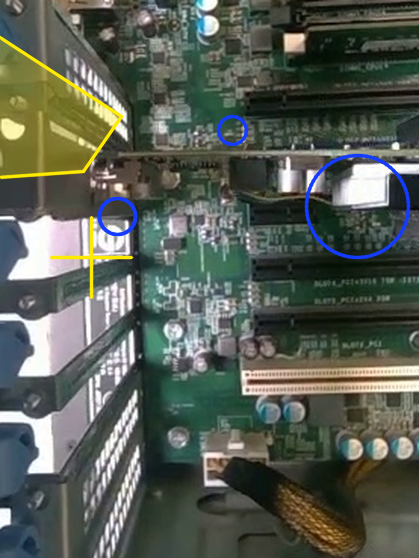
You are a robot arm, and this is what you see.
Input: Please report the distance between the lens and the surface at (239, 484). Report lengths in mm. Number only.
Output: 182
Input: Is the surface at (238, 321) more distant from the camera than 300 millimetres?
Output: no
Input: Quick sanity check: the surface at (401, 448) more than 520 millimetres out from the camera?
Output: no
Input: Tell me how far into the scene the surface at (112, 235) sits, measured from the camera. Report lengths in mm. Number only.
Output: 229
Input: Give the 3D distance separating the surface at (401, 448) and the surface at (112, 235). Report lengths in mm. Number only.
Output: 133
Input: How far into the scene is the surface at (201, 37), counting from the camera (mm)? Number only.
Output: 219
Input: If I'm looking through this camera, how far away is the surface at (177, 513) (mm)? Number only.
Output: 212
